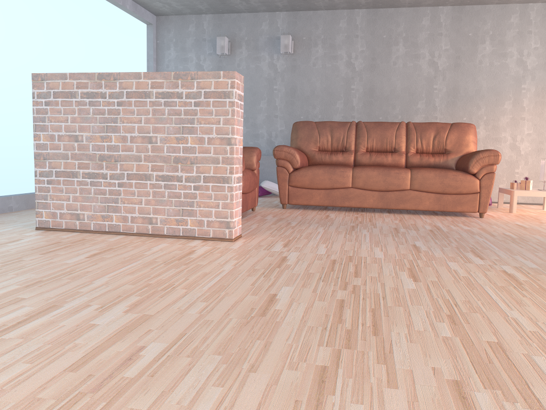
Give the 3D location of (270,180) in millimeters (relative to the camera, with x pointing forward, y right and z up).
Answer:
(6464, -40, 332)

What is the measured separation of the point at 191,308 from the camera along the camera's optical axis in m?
1.70

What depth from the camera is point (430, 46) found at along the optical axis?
6062mm

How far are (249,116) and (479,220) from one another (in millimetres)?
3467

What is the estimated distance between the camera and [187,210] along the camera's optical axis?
304cm

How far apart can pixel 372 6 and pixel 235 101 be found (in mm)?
3955

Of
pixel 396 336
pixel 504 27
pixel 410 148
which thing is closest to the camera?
pixel 396 336

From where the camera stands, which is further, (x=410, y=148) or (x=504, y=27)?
(x=504, y=27)

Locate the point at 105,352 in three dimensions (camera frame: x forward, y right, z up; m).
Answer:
(1.31, -0.47, -0.41)

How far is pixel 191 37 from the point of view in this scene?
6.66 meters

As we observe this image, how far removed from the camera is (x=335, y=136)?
5.39 m

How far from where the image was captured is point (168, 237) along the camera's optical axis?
10.1 feet

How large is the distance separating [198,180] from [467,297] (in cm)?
175

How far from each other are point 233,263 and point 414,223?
2.16 meters

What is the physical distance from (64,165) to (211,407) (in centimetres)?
258

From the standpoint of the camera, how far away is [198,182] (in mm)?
3006

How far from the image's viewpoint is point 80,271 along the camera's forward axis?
2.17 meters

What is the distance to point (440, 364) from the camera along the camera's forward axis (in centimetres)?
129

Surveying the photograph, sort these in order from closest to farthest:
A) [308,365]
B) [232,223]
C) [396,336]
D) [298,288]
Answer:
[308,365]
[396,336]
[298,288]
[232,223]

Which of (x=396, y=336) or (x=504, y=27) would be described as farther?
(x=504, y=27)

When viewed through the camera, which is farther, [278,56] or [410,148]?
[278,56]

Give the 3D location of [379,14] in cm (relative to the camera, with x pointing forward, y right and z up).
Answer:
(614, 138, 248)

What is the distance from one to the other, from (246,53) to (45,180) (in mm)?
4010
